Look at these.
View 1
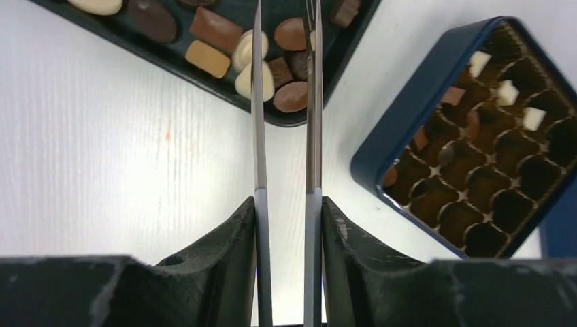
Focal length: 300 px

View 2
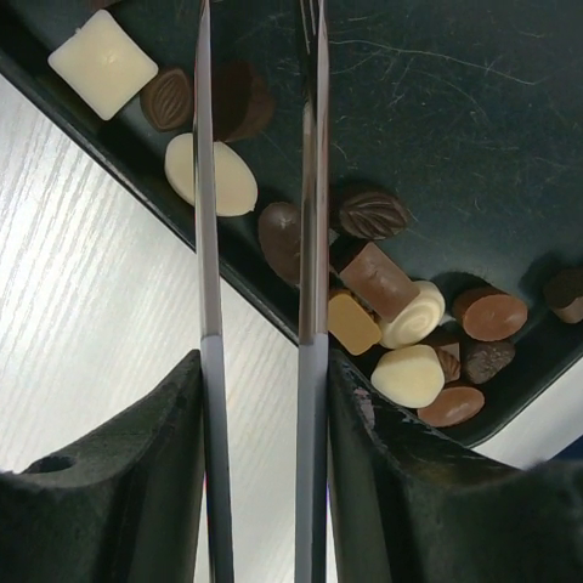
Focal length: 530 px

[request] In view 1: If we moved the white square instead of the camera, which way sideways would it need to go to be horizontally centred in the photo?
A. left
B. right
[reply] A
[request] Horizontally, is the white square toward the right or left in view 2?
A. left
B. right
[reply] A
